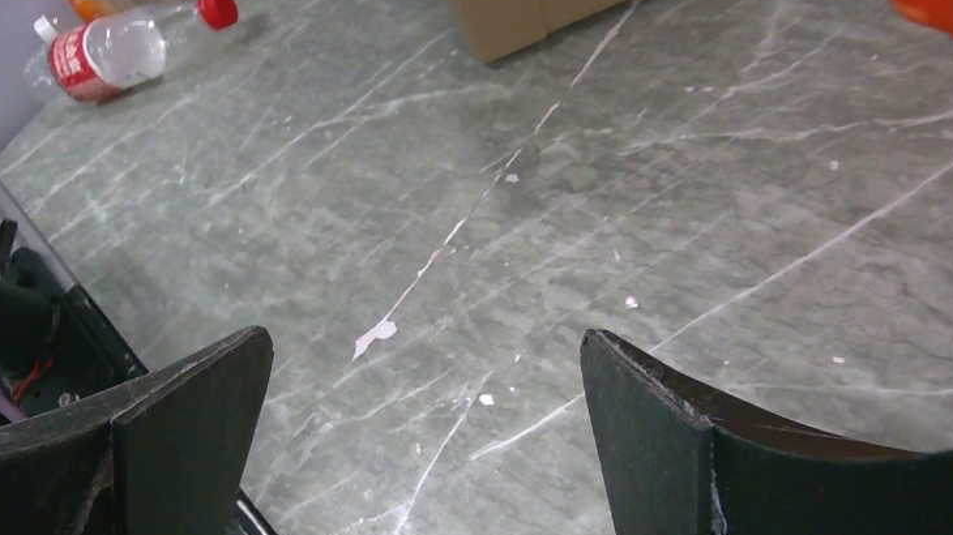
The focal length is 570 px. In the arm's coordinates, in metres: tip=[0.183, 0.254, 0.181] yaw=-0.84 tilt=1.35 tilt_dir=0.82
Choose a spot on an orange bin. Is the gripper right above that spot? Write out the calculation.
Orange bin: at (947, 12)
Where the gripper would land: (551, 446)
Error right in the image ≈ 0.233 m
Error up in the image ≈ 0.212 m
Image right, in the arm's axes = (cos(yaw), sin(yaw)) = (cos(-0.84), sin(-0.84)) = (0.667, -0.745)
Image up, in the arm's axes = (-sin(yaw), cos(yaw)) = (0.745, 0.667)
Move = error right · image right + error up · image up = 0.233 · (0.667, -0.745) + 0.212 · (0.745, 0.667) = (0.313, -0.032) m
Goal = tip + move = (0.183, 0.254) + (0.313, -0.032) = (0.496, 0.222) m
Length of the move = √(0.313² + (-0.032)²) = 0.315 m
Lined up (within 0.02 m)? 0.315 ≥ 0.02, so no
